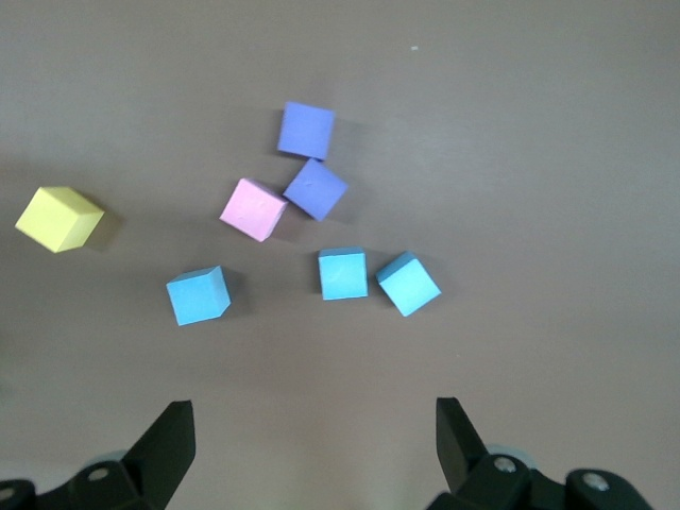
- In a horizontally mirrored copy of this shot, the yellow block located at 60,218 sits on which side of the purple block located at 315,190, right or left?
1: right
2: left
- 1
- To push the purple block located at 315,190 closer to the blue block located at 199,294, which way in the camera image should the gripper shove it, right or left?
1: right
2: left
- 2
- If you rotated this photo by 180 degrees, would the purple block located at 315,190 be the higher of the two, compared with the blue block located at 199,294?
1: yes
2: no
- 2
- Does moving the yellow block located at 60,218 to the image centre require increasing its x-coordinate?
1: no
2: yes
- 2
